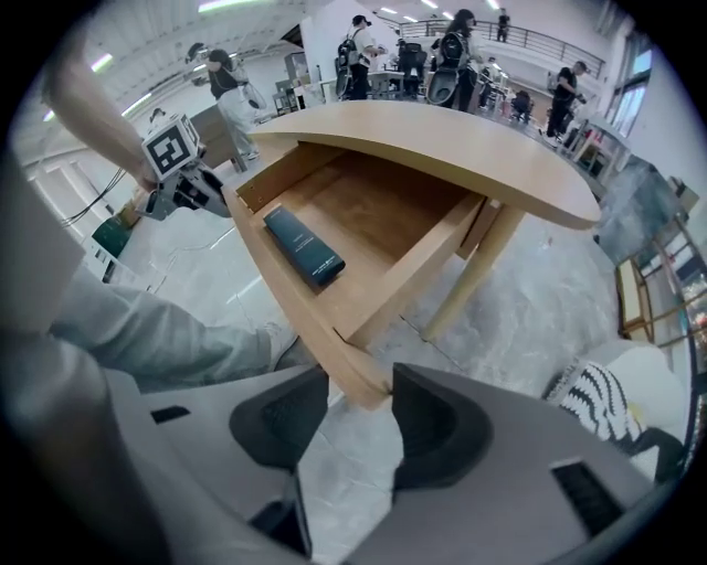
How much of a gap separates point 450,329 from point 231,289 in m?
0.839

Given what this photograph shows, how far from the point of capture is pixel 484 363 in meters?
0.400

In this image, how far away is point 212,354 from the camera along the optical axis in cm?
29.1

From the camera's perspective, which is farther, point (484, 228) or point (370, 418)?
point (370, 418)

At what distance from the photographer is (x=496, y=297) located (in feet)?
1.599

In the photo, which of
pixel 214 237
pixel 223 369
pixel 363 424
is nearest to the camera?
pixel 223 369

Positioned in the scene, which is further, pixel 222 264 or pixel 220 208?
pixel 222 264

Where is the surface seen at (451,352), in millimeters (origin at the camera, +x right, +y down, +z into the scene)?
(272, 203, 429)

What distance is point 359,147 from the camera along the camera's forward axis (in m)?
0.146

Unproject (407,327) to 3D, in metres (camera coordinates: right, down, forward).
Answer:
(0.147, 0.132, 0.478)

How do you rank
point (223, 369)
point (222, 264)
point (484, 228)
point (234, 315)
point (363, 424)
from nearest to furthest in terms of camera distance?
point (484, 228)
point (223, 369)
point (363, 424)
point (234, 315)
point (222, 264)

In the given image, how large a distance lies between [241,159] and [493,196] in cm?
208.2

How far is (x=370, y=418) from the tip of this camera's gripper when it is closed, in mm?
408

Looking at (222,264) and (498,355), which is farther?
(222,264)

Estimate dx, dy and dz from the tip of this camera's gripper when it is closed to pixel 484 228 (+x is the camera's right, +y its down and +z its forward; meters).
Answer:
(0.154, -0.116, 0.055)

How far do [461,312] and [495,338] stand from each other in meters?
0.143

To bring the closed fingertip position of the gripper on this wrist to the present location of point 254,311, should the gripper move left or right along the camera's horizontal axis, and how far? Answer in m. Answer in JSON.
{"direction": "left", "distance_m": 0.372}

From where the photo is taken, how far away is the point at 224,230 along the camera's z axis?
83.5 cm

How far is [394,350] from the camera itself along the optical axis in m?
0.450

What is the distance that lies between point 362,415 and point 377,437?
72 mm

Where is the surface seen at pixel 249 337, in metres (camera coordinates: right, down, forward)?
(-0.265, 0.132, 0.353)

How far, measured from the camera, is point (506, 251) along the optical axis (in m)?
0.579

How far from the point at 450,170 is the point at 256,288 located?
69.1 centimetres

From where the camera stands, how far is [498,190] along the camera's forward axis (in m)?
0.090

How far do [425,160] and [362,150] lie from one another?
0.073 metres

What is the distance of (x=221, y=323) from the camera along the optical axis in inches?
21.04

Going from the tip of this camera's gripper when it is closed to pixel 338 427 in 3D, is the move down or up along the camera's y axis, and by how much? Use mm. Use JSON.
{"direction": "down", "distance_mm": 337}
